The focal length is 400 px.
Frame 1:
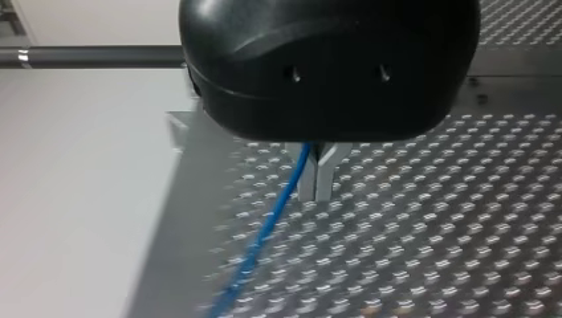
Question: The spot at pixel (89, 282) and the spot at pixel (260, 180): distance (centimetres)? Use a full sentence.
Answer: The spot at pixel (89, 282) and the spot at pixel (260, 180) sit about 14.5 centimeters from each other.

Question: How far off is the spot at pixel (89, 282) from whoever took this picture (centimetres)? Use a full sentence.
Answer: Looking through the camera, the spot at pixel (89, 282) is about 29.0 centimeters away.

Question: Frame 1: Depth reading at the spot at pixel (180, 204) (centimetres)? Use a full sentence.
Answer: In camera coordinates, the spot at pixel (180, 204) has a depth of 31.1 centimeters.

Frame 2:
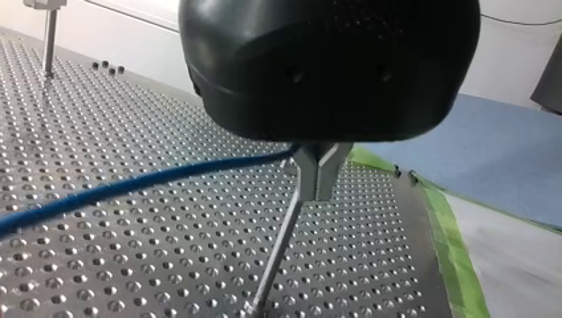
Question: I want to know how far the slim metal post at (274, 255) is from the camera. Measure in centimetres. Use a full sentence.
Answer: The slim metal post at (274, 255) lies at roughly 25.6 centimeters from the camera.

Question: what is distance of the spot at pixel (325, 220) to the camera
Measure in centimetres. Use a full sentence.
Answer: The distance from the camera to the spot at pixel (325, 220) is 42.8 centimeters.

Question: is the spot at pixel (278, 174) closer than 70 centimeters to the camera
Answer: yep

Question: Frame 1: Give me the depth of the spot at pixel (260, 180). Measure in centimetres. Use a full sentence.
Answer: Looking through the camera, the spot at pixel (260, 180) is about 32.8 centimeters away.

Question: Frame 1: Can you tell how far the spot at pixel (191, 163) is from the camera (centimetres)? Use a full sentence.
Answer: The picture puts the spot at pixel (191, 163) at a depth of 34.3 centimeters.

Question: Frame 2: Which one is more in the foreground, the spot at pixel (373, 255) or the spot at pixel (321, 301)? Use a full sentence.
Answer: In the comparison between the spot at pixel (373, 255) and the spot at pixel (321, 301), the closer to the camera is the spot at pixel (321, 301).

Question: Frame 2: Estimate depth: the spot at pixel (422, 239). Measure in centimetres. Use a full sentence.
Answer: Looking through the camera, the spot at pixel (422, 239) is about 46.1 centimeters away.

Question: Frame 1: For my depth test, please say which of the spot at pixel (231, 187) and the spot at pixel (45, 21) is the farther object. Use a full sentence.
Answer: Between the spot at pixel (231, 187) and the spot at pixel (45, 21), the one lying at greater depth is the spot at pixel (45, 21).

